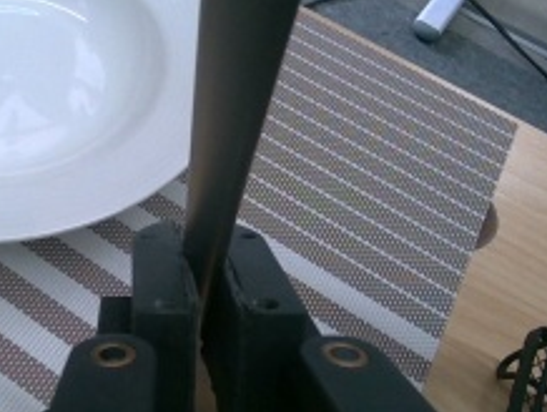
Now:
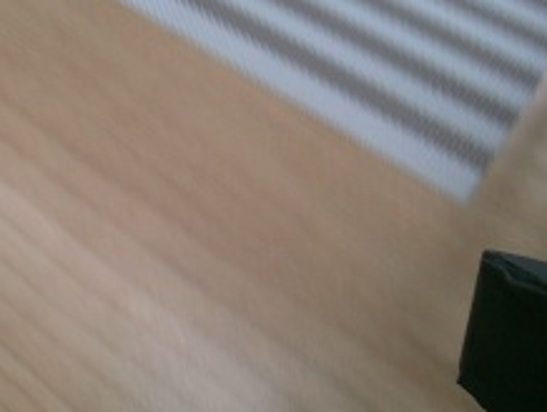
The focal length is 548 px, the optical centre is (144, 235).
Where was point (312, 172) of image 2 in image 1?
out of view
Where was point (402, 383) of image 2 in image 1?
out of view
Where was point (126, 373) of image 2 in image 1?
out of view
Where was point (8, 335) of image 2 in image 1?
out of view
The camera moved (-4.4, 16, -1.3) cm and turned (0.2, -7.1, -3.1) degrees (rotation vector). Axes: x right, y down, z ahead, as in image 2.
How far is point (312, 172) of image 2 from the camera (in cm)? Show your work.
Same point in image 1: out of view, so can't triangulate
Depth ≈ 16.7 cm
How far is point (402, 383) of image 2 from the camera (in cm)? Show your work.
Same point in image 1: out of view, so can't triangulate
Depth ≈ 13.7 cm
